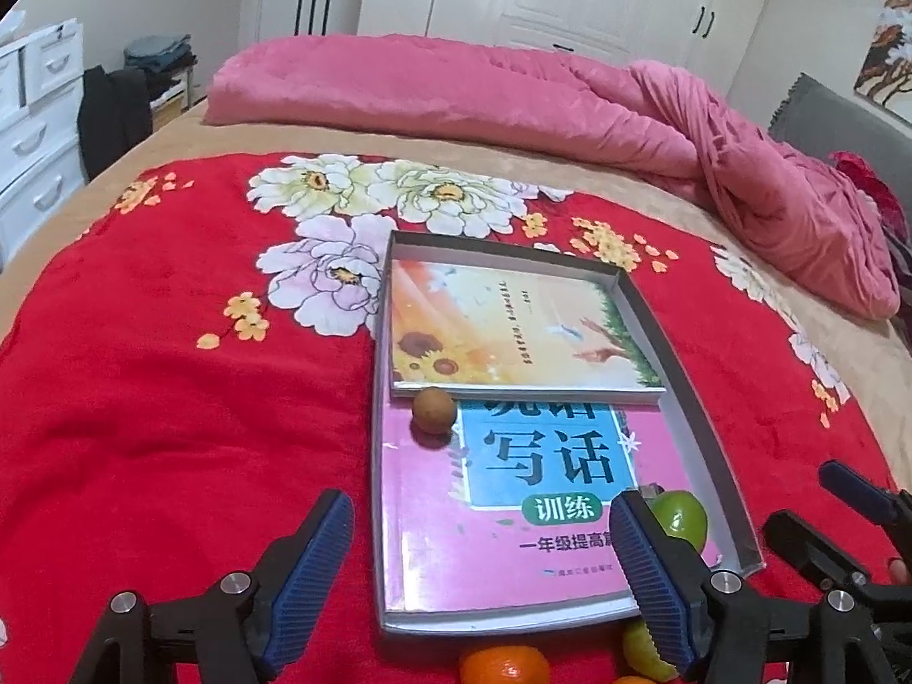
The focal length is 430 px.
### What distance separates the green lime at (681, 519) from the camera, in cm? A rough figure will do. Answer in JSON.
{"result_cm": 21}

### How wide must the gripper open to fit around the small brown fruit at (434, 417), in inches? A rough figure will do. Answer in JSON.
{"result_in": 1}

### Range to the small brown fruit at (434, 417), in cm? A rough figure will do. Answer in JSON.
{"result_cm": 24}

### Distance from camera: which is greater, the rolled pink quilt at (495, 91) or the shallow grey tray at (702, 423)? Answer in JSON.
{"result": "rolled pink quilt"}

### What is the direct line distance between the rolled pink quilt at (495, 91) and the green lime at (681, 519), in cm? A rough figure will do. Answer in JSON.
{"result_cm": 69}

